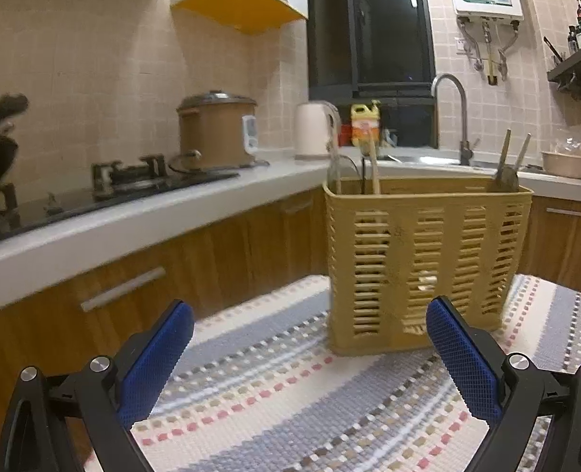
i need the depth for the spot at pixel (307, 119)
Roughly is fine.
44in
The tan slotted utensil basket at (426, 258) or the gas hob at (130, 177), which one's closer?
The tan slotted utensil basket
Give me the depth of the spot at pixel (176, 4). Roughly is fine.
32in
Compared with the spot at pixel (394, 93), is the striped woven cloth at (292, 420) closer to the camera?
Yes
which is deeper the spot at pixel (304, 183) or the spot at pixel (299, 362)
The spot at pixel (304, 183)
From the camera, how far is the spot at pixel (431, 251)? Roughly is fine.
8in
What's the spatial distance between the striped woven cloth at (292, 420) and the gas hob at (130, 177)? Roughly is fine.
24in
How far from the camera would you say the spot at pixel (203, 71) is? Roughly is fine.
42in
